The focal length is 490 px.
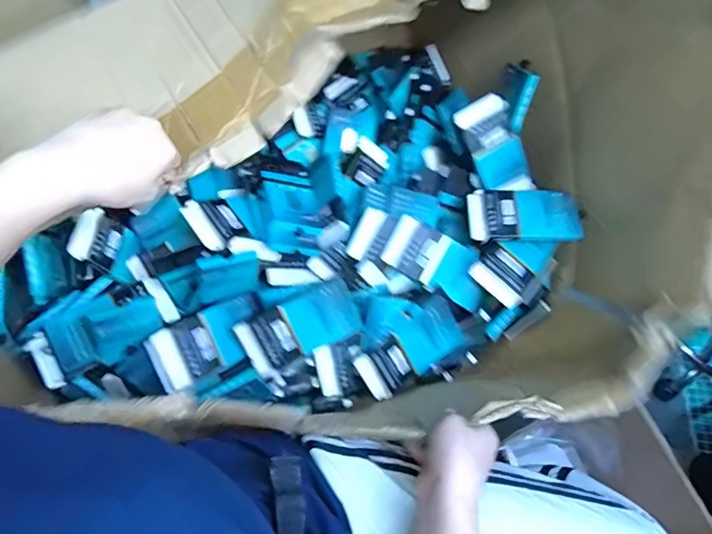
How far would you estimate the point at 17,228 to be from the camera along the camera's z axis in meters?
0.345

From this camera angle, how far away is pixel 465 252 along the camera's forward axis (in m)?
0.708

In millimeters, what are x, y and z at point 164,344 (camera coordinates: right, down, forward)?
(-233, 95, 598)

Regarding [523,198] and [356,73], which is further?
[356,73]

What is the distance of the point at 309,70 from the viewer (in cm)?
42.8

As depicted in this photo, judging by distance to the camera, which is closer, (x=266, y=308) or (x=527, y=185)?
(x=266, y=308)

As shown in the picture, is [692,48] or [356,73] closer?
[692,48]

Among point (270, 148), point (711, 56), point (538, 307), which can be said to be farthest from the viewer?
point (270, 148)

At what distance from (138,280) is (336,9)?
0.457 m

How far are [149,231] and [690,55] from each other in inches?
29.16

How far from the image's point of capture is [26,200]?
1.123ft

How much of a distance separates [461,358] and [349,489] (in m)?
0.288

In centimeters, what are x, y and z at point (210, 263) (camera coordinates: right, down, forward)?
(-18.6, -0.5, 63.1)

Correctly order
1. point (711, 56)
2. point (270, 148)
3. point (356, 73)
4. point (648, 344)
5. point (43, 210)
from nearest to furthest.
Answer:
point (43, 210), point (648, 344), point (711, 56), point (270, 148), point (356, 73)

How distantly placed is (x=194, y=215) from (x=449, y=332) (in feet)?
1.269

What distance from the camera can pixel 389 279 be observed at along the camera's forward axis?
0.704m

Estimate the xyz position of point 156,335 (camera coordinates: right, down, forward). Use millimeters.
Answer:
(-242, 83, 597)

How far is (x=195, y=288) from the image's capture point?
690 mm

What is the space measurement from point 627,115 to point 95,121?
2.108ft

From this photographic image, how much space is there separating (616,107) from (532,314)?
30.6 centimetres

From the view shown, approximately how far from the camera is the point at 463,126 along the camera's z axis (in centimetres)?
72.2

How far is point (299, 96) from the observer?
439 millimetres

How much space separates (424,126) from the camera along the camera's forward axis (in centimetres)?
78.2
